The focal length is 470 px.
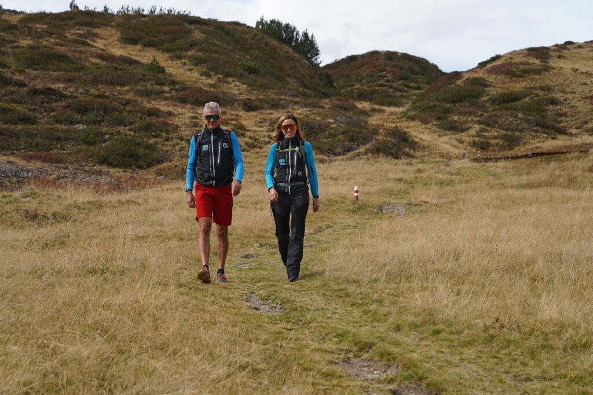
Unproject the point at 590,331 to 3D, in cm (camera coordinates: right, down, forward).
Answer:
(258, 117, 415)

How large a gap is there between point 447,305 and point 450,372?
1347 millimetres

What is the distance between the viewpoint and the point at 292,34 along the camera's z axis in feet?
221

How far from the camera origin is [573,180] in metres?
18.8

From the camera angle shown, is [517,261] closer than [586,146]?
Yes

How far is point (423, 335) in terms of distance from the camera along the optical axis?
472 centimetres

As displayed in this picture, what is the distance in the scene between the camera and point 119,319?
4.17 meters

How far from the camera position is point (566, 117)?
39375 mm

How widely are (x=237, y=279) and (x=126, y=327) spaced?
3.18 metres

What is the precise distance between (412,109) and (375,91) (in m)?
12.6

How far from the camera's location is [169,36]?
5453 cm

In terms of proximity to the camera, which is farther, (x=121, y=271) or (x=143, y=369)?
(x=121, y=271)

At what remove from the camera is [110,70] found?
38.3 meters

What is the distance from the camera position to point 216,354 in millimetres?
3701

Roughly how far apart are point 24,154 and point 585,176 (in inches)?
922

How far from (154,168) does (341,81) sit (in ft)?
169

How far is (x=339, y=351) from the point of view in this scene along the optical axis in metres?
4.32

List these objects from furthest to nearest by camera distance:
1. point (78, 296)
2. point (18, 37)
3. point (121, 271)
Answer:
1. point (18, 37)
2. point (121, 271)
3. point (78, 296)

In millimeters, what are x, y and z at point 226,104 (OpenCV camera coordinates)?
(-5642, -7429, 37969)

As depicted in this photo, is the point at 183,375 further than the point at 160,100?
No

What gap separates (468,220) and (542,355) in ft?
24.2

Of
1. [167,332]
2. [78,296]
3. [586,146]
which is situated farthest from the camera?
[586,146]

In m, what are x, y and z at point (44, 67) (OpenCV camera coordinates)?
(-19.19, -9.87, 36.03)
